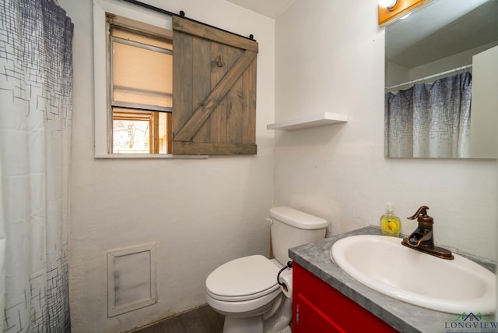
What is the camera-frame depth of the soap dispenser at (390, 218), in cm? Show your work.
Edges: (390, 203), (390, 236)
Physical size across the view ≈ 15.6 cm
Size in pixels = 236 − 203 = 33 px
Focal length ≈ 200 px
Depth = focal length × physical size / size in pixels = 200 × 15.6 / 33 = 94.5 cm
